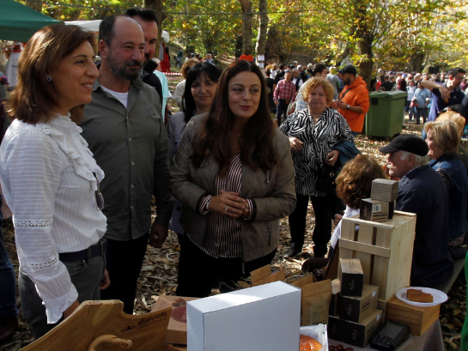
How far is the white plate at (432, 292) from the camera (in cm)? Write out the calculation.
Endpoints: (395, 296), (447, 296)
Physical span ~ 25.6 cm
Span in pixels = 447 - 395 = 52 px
Focal length ~ 490 px
Distance from the camera = focal length * physical span / span in pixels = 490 * 25.6 / 52 = 241.2 cm
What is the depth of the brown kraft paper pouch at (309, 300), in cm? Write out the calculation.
Endpoints: (310, 274), (310, 325)
Physical span ~ 21.5 cm
Span in pixels = 325 - 274 = 51 px
Distance from the camera = focal length * physical span / span in pixels = 490 * 21.5 / 51 = 206.6 cm
